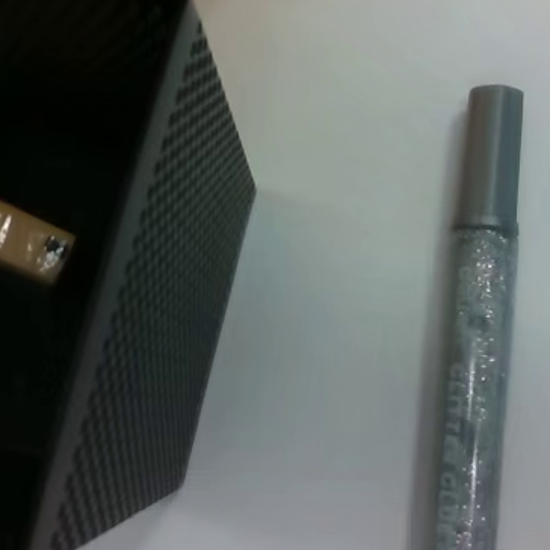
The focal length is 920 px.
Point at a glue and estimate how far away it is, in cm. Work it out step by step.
Position in the image: (484, 340)
Opposite edges: (450, 324), (510, 328)
Size in the image = sqrt((510 - 450)**2 + (328 - 324)**2) = 60 px
Real size ~ 1.2 cm
Distance = focal length * real size / size in the image = 920 * 1.2 / 60 = 18.4 cm
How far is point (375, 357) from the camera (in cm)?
20.3
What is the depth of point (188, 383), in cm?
18.8
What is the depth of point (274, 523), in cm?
19.7
